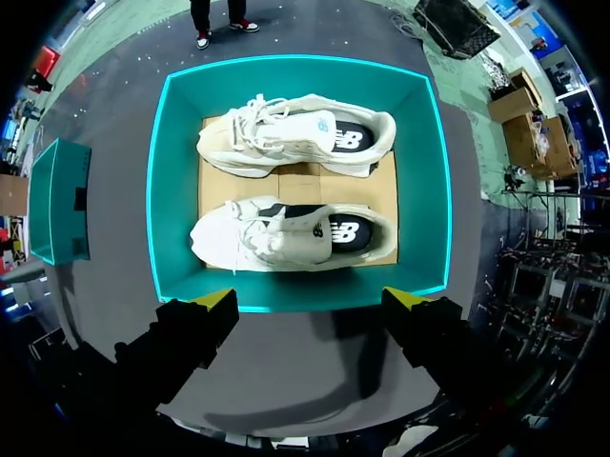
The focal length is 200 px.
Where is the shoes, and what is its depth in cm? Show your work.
Location: (286, 232)
Endpoints: (293, 205), (293, 271)
Size in the image = 271 - 205 = 66 px
Real size: about 8.4 cm
Distance = focal length * real size / size in the image = 200 * 8.4 / 66 = 25.5 cm
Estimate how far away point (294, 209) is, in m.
0.257
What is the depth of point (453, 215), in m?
0.365
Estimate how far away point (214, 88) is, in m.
0.225
